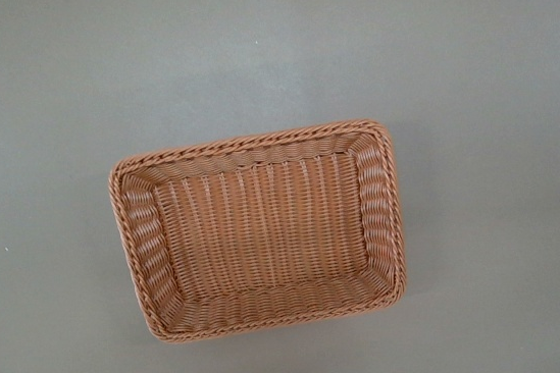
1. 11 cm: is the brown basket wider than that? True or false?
True
